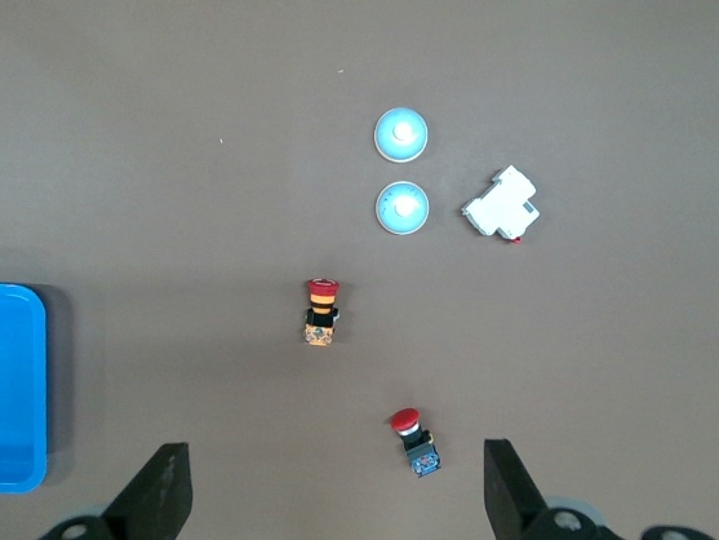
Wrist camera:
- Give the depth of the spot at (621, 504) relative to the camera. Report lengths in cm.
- The spot at (621, 504) sits about 64.4cm away.
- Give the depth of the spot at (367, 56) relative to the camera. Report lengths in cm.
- Approximately 59.7cm.
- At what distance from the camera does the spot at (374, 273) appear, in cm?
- It's roughly 62.1cm from the lens.
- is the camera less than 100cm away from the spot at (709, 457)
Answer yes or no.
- yes
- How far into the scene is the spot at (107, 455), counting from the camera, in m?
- 0.651m or so.
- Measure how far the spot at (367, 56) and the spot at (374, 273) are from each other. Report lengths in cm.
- Estimated: 26.2cm.
